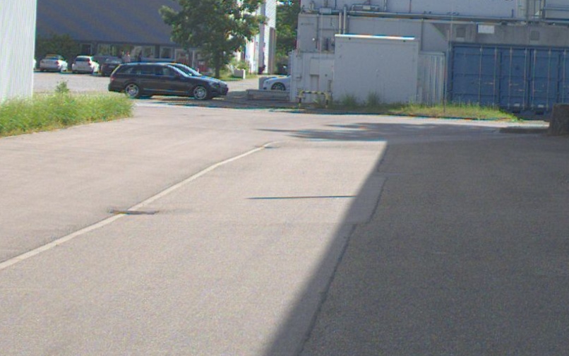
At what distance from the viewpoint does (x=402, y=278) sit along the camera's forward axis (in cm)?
1763

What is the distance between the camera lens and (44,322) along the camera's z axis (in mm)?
14426

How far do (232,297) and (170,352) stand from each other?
304 centimetres

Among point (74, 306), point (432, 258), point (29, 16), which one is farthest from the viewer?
point (29, 16)

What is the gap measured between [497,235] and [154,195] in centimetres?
755

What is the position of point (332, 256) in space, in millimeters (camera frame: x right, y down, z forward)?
(384, 627, 19596)

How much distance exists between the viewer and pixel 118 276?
17.7 m

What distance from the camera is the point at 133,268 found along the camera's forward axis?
18.4 meters

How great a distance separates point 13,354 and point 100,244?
8021 mm

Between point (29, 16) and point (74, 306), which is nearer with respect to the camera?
point (74, 306)

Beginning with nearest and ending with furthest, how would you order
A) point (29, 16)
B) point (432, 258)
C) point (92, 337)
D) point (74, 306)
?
point (92, 337)
point (74, 306)
point (432, 258)
point (29, 16)

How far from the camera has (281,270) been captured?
59.4ft

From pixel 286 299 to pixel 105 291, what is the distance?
1.40 meters

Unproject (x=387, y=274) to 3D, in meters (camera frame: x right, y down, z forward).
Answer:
(0.76, 0.71, 17.84)

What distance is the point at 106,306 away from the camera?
15383mm

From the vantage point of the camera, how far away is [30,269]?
18.4m

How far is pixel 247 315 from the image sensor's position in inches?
589

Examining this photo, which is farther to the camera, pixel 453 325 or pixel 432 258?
pixel 432 258

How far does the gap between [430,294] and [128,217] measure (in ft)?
30.6

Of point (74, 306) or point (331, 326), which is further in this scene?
point (74, 306)

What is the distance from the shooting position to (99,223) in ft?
77.9

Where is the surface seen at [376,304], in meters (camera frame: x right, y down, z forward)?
(0.59, 0.81, 15.62)

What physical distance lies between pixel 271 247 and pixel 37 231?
2.71 m
